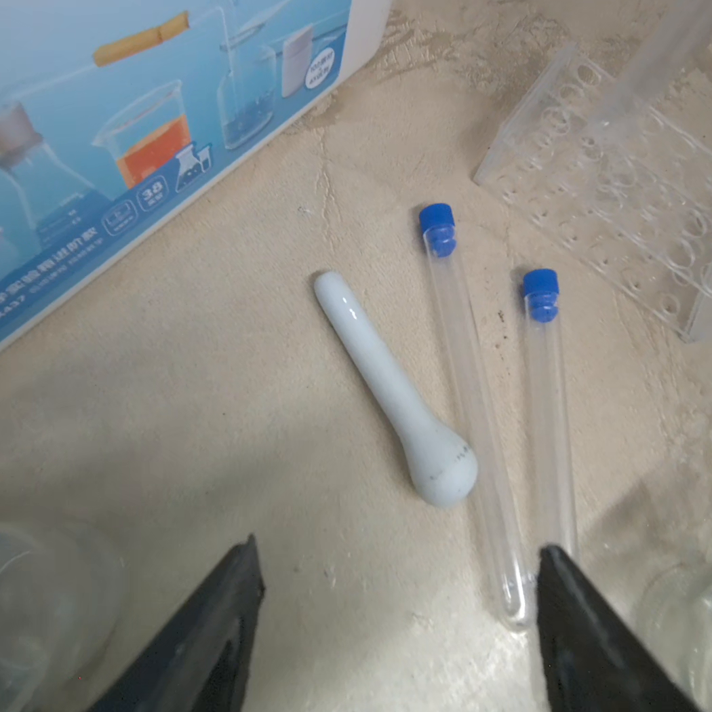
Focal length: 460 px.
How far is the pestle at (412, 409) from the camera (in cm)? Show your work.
Real span ≈ 8.9 cm
Endpoints: (349, 287), (460, 501)
Span in pixels = √((460 − 349)² + (501 − 287)²) = 241 px
Distance from the camera = focal length × real span ÷ span in pixels = 460 × 8.9 ÷ 241 = 17.0 cm
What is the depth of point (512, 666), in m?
0.164
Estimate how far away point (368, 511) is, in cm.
17.2
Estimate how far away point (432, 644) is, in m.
0.161
